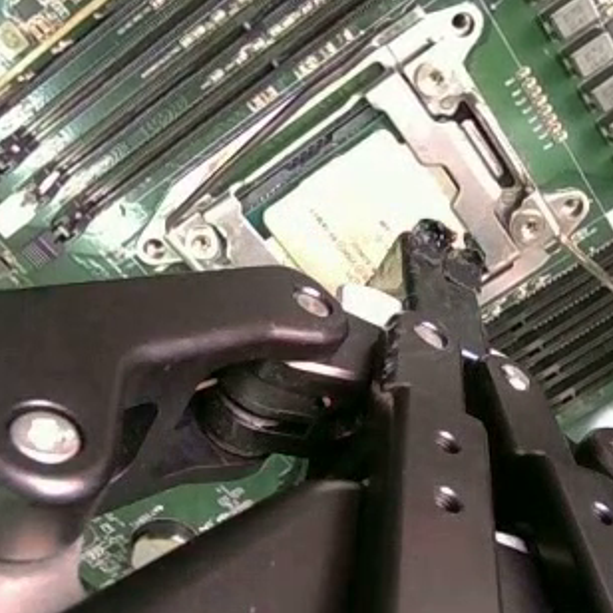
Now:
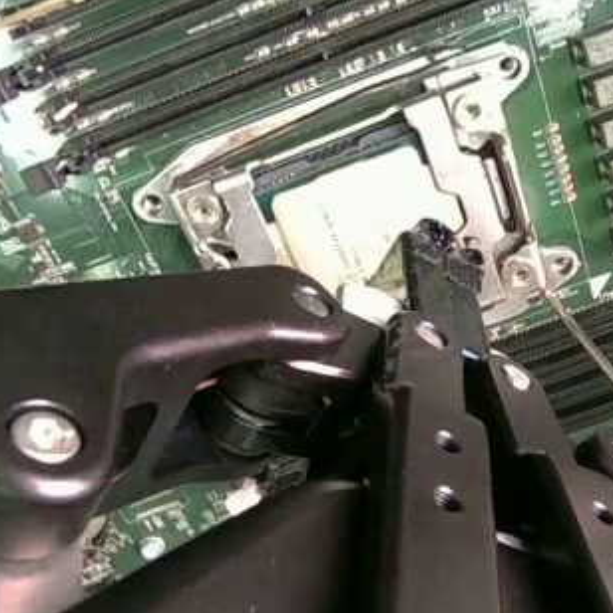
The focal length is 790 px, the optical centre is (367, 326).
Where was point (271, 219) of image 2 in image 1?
[267, 235]
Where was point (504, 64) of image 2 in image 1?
[456, 22]
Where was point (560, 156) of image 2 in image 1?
[539, 98]
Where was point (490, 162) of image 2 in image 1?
[468, 123]
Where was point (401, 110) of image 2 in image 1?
[363, 96]
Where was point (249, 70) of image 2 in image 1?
[208, 97]
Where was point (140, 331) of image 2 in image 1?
on the gripper
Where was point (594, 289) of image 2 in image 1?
[612, 222]
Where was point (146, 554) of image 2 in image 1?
hidden
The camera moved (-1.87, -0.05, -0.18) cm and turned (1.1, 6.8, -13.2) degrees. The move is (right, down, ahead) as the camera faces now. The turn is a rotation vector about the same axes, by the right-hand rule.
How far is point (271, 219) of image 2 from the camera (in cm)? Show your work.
Same point in image 1: (267, 235)
Lens distortion: small
Corrected for the turn = (267, 235) rotated by (-1.1, -6.8, 13.2) degrees = (193, 217)
Parallax in x = 193 - 271 = -78 px
Pixels from centre = 193 - 367 = -174 px
Depth = (focal length × move right - pixels from centre × move ahead) / parallax = (790 × (-1.87) - (-174) × (-0.18)) / (-78) = (-1477.3 - 31.32) / (-78) = -1508.62 / (-78) = 19.3 cm
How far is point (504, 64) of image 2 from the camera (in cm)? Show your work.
Same point in image 1: (456, 22)
Lens distortion: small
Corrected for the turn = (456, 22) rotated by (-1.1, -6.8, 13.2) degrees = (426, 60)
Parallax in x = 426 - 504 = -78 px
Pixels from centre = 426 - 367 = 59 px
Depth = (focal length × move right - pixels from centre × move ahead) / parallax = (790 × (-1.87) - 59 × (-0.18)) / (-78) = (-1477.3 - (-10.62)) / (-78) = -1466.68 / (-78) = 18.8 cm
